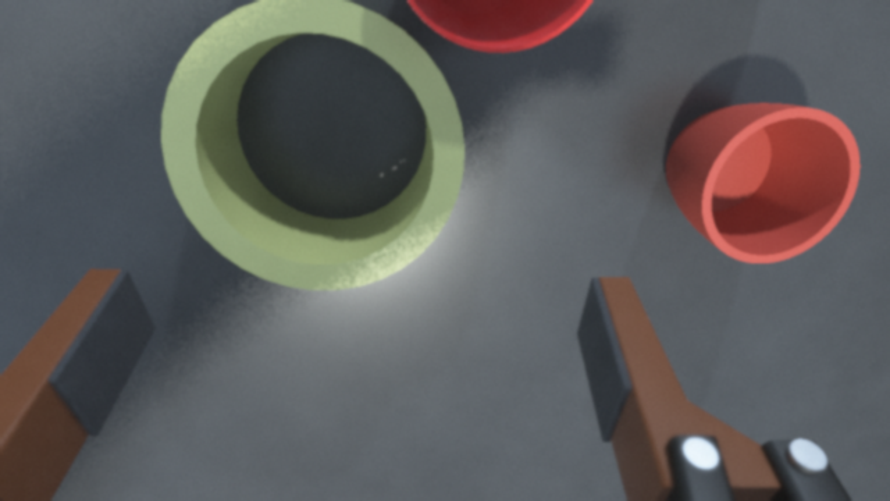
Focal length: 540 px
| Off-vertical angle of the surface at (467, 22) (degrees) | 20 |
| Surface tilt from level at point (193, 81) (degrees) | 0 |
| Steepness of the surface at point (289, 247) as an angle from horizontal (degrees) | 90 |
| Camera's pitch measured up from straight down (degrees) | 23 |
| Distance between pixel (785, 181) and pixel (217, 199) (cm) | 22.5 |
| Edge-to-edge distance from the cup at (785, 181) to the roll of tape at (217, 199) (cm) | 8.8 |
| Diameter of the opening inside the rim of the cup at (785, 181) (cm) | 5.2 |
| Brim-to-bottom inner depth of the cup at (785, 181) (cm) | 3.8 |
